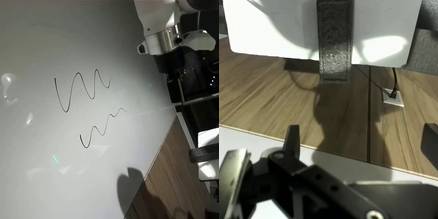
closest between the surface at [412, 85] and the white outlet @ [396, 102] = the white outlet @ [396, 102]
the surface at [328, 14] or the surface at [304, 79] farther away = the surface at [304, 79]
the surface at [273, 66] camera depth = 105.8 centimeters
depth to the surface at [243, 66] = 100.6 centimeters
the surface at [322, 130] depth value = 67.9 centimeters
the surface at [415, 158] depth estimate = 64.1 centimeters
